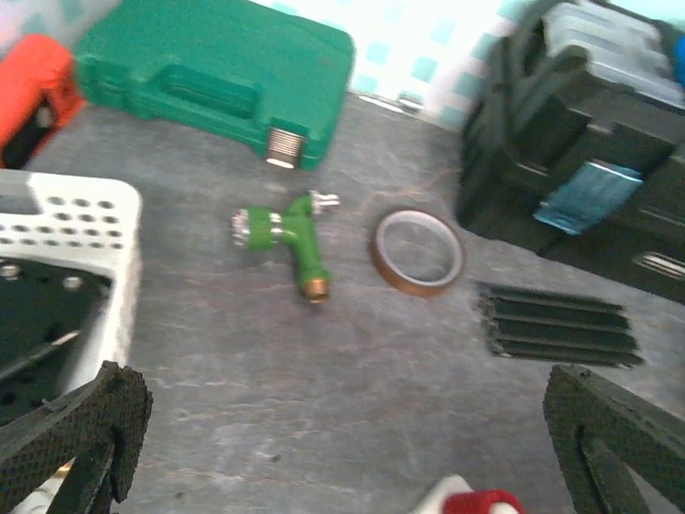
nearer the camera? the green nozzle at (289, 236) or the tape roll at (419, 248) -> It's the green nozzle.
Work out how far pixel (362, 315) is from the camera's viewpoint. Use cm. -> That's 36.2 centimeters.
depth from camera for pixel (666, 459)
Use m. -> Roughly 0.063 meters.
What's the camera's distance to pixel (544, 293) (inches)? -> It's roughly 16.0 inches from the lens.
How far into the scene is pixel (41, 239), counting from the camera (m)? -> Close to 0.289 meters.
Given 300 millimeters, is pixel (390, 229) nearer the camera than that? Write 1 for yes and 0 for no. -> 0
